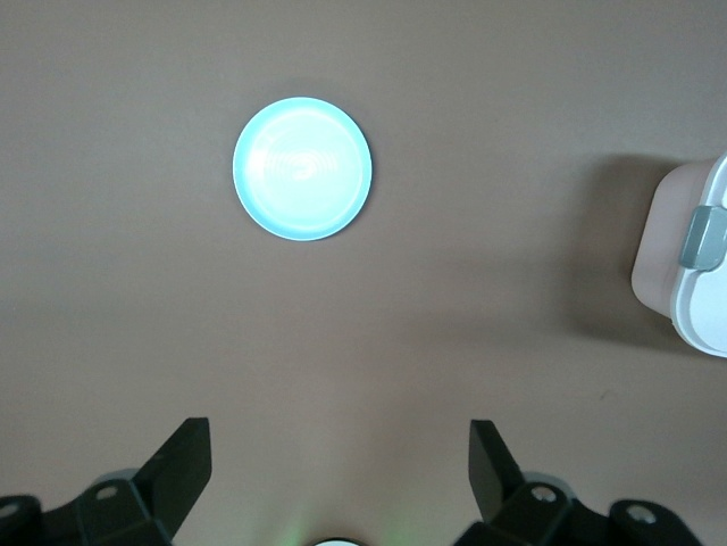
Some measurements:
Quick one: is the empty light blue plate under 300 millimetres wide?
Yes
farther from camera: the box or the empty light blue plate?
The empty light blue plate
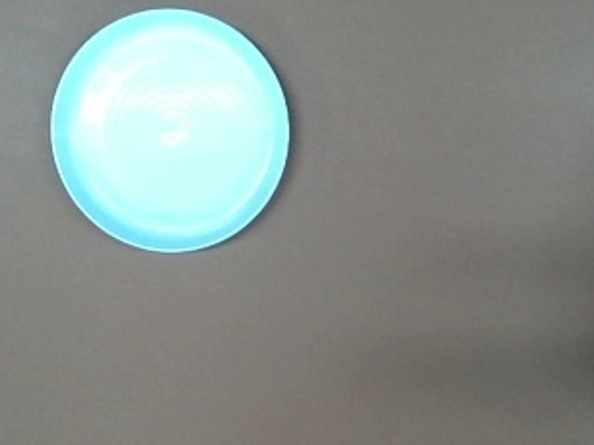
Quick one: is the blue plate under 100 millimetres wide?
No
